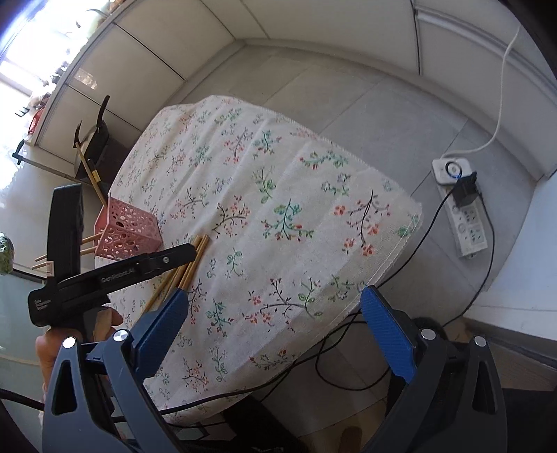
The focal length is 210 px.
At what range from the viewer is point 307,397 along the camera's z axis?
0.374 meters

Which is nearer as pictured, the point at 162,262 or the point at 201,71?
the point at 162,262

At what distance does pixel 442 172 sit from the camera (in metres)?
0.327

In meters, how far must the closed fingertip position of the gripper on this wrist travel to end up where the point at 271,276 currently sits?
0.079

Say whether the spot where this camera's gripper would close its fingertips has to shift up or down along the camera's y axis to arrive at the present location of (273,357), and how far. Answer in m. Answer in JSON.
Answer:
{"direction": "down", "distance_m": 0.088}

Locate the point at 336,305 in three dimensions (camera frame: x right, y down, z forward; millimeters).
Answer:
(53, 65, 173)

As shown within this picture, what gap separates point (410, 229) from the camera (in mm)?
160

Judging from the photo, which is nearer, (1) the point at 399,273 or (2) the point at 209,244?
(2) the point at 209,244

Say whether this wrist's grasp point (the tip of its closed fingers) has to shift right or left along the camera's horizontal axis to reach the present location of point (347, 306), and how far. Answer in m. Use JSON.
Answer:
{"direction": "right", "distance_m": 0.062}

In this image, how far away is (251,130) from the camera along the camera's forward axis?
277mm

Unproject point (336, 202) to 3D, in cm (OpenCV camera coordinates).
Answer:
(5.8, -2.6, 19.6)

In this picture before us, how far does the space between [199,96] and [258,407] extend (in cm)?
137.3

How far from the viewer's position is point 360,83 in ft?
1.722

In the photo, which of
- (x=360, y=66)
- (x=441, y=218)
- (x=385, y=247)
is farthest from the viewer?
(x=360, y=66)

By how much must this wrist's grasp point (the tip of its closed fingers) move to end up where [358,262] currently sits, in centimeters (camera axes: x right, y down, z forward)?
(7.0, -0.9, 4.3)

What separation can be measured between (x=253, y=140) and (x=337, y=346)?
0.413 m

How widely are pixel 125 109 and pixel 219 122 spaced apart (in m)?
1.052

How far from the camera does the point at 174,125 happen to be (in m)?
0.393

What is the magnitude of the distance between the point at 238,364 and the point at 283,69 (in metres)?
0.964

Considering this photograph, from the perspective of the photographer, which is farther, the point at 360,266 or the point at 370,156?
the point at 370,156

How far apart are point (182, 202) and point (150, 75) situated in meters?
1.098

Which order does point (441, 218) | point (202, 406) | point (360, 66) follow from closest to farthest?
point (202, 406)
point (441, 218)
point (360, 66)

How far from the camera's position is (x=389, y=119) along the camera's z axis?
1.503 feet

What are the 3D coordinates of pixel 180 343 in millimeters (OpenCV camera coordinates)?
(-129, 153, 242)

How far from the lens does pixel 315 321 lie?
0.578ft

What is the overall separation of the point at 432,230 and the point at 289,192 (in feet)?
1.116

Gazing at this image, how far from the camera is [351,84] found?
540 millimetres
